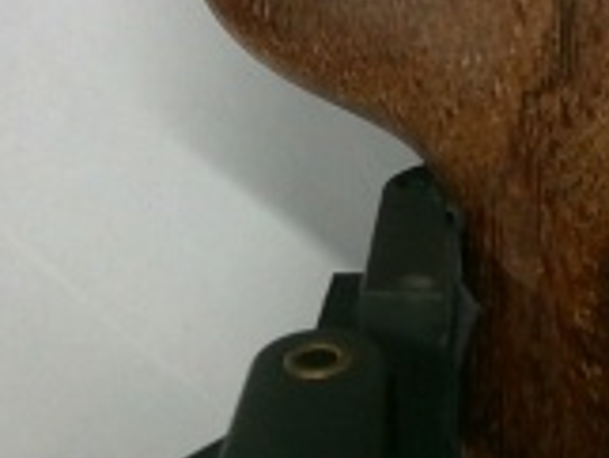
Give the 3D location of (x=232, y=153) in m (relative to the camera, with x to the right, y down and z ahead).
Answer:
(-0.010, -0.011, 0.123)

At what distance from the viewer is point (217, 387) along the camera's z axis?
0.12 meters

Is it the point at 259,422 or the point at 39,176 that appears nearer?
the point at 259,422

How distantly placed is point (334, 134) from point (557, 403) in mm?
58

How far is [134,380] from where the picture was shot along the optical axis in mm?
121

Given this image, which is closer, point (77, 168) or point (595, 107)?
point (595, 107)

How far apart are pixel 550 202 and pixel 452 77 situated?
15mm

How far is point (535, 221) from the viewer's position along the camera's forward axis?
75 millimetres

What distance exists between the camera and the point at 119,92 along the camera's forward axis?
0.13 m

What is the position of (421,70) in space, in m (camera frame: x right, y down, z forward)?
(0.011, -0.015, 0.077)

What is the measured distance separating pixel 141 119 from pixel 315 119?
0.085 ft

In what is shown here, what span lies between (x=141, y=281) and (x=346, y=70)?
0.181 feet

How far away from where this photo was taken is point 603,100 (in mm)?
72

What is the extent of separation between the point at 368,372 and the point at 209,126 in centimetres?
6.8

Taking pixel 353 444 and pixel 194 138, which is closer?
pixel 353 444

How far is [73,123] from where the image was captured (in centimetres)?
12.9

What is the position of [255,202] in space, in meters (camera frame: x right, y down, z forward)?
(-0.006, -0.004, 0.121)

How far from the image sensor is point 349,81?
80 millimetres

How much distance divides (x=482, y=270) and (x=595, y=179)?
14 millimetres

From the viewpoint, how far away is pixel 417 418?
69mm

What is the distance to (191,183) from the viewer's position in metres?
0.12
